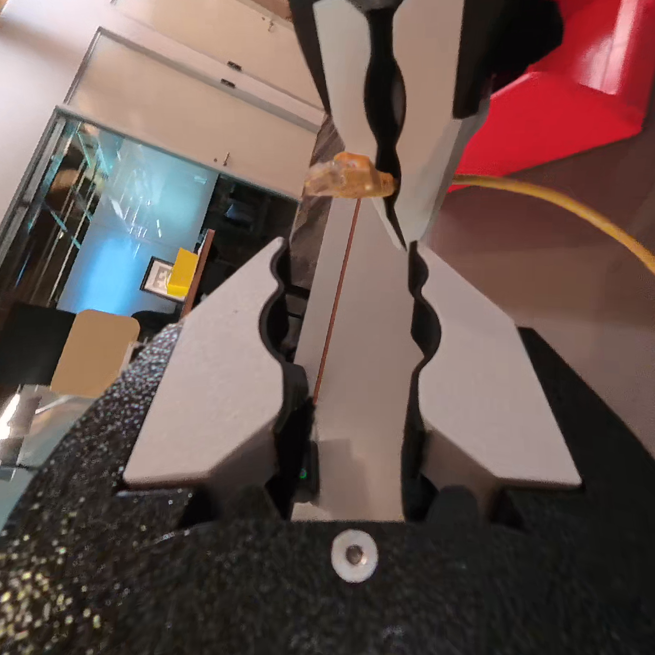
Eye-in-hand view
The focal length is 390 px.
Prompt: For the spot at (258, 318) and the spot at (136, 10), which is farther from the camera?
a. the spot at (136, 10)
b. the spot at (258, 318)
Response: a

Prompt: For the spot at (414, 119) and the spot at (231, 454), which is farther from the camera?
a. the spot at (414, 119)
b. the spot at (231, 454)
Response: a

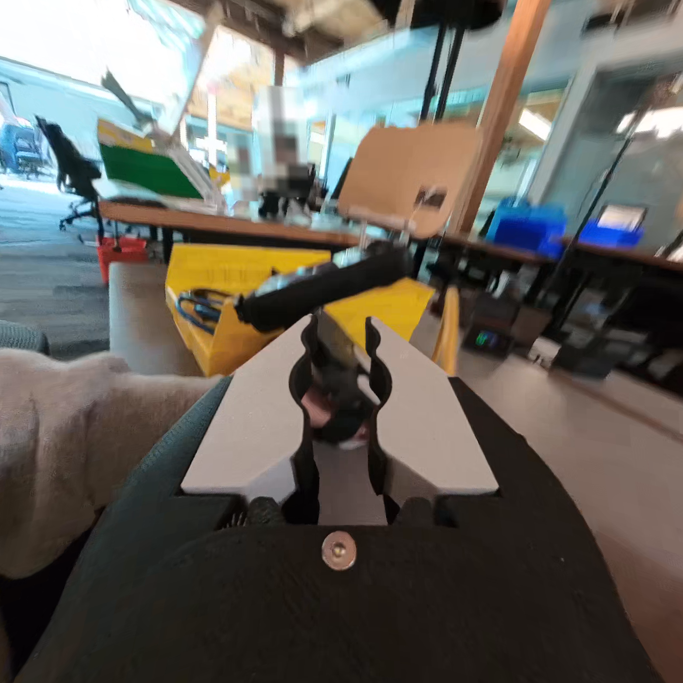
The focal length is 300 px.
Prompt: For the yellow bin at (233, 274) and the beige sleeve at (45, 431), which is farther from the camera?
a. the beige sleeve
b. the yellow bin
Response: b

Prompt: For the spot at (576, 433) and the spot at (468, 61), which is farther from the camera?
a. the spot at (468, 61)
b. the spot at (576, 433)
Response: a

